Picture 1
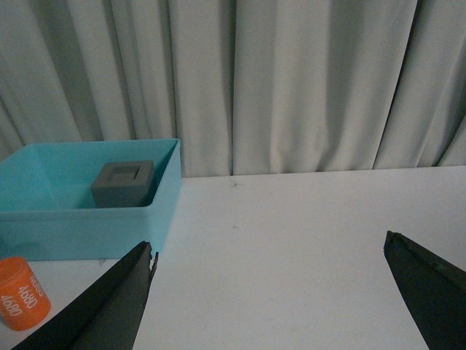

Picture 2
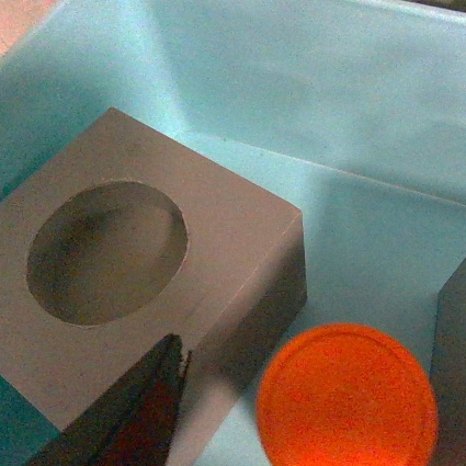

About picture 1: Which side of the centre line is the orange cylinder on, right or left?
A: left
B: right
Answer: A: left
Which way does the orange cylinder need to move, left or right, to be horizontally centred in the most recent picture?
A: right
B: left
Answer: B: left
